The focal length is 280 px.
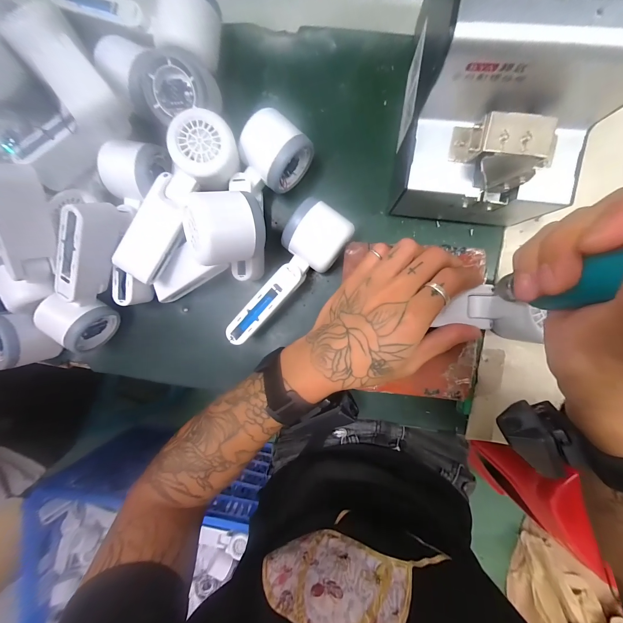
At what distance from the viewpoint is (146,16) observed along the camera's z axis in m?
0.260

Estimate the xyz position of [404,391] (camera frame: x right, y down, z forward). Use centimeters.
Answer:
(9.1, 7.9, 27.0)

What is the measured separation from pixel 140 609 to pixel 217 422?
5.30 inches

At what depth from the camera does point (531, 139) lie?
0.609ft

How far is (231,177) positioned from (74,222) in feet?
0.459

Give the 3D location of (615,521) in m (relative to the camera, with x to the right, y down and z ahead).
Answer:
(0.229, 0.158, 0.208)

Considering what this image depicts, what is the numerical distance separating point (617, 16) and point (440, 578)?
1.538ft

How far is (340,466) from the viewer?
373 mm

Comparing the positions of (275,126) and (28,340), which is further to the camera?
(28,340)

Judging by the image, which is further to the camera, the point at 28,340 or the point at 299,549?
the point at 28,340

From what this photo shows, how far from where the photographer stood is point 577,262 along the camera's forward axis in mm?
130

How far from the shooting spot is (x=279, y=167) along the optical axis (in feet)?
0.845

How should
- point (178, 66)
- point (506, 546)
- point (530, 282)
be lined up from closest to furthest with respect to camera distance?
point (530, 282)
point (178, 66)
point (506, 546)

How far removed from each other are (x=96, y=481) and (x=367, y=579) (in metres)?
0.923

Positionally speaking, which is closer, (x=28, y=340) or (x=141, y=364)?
(x=28, y=340)

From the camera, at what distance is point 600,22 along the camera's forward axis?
14.1 cm

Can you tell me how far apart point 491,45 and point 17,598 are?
1436 mm

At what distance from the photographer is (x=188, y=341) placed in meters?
0.372

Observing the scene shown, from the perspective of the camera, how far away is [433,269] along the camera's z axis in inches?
8.42

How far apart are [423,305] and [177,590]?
303 mm

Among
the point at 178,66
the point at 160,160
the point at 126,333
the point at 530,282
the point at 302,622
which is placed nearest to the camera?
the point at 530,282

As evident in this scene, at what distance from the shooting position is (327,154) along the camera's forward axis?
0.305 m

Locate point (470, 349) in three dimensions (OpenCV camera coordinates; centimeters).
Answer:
(15.0, 3.6, 26.0)
